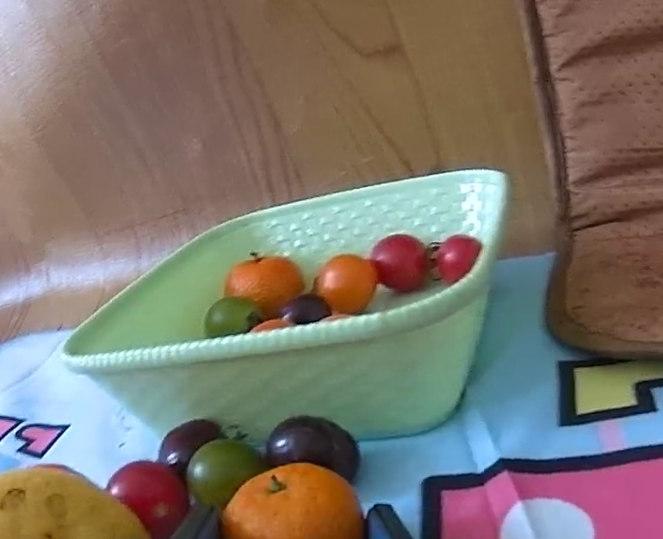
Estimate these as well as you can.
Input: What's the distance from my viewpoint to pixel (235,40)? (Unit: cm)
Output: Around 36.2 cm.
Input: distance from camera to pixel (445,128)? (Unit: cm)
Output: Around 36.1 cm.
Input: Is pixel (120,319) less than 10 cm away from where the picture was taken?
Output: No.
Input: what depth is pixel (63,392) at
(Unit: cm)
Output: Around 33.9 cm.
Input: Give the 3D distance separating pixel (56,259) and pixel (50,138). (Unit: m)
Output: Around 0.108 m.
